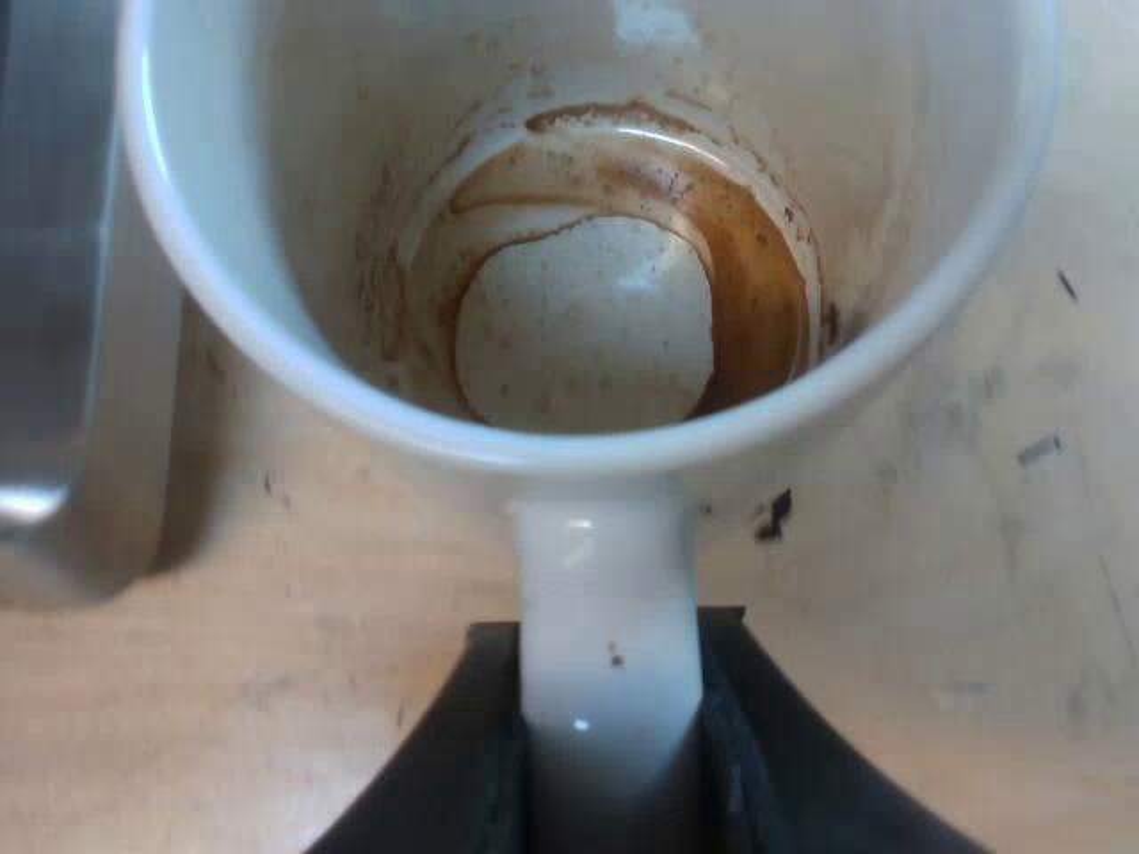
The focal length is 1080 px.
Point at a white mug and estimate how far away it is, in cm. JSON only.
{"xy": [287, 123], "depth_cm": 12.5}
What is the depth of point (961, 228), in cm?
9.7
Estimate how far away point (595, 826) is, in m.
0.091
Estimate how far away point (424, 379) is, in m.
0.170
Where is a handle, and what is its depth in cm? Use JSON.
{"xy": [611, 644], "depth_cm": 9.3}
